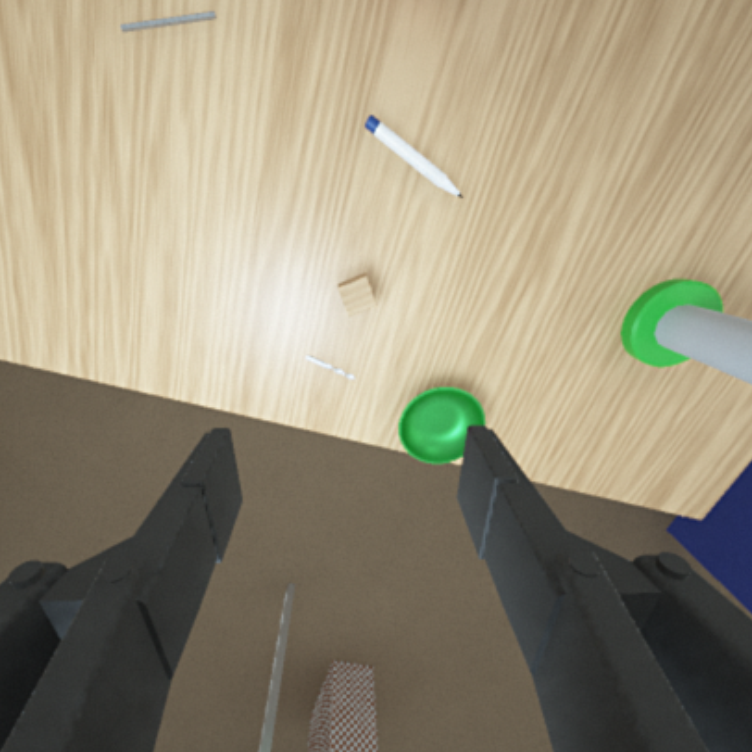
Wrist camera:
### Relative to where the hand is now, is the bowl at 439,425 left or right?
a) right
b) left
a)

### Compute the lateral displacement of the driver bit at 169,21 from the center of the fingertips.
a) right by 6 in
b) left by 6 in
b)

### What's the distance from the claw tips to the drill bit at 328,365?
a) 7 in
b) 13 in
b)

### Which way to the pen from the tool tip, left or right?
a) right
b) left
a)

